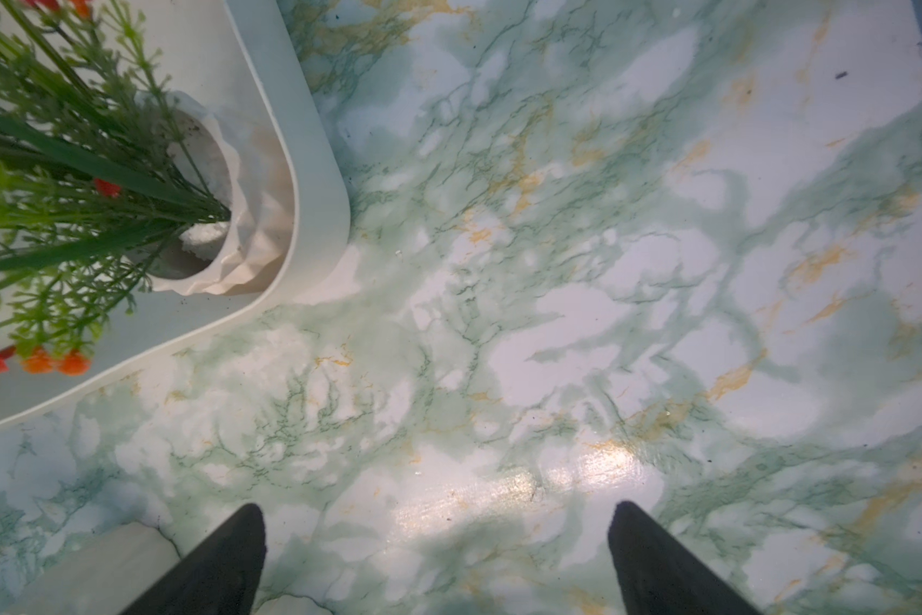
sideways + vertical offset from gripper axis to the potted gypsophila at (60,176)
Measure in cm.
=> 11.7 centimetres left; 7.4 centimetres up.
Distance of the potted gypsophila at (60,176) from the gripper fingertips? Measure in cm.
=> 15.0 centimetres.
